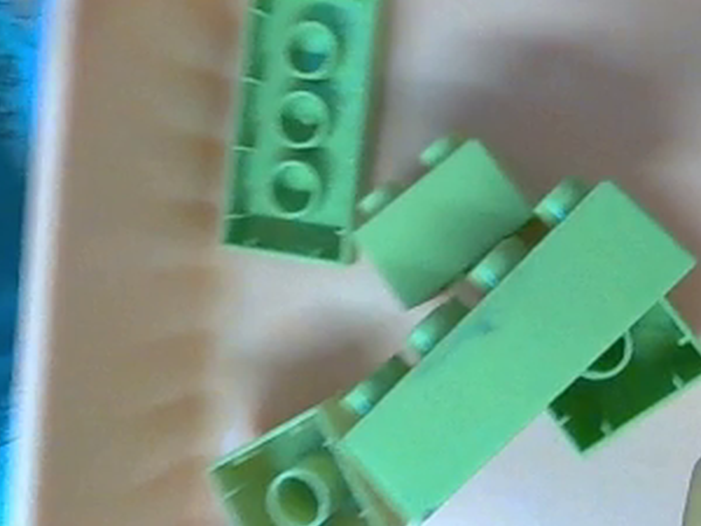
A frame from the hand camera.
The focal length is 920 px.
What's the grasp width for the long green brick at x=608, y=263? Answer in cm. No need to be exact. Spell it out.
Two centimetres.
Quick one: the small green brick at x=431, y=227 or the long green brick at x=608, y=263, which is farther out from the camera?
The small green brick.
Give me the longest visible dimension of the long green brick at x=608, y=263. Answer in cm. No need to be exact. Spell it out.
Six centimetres.
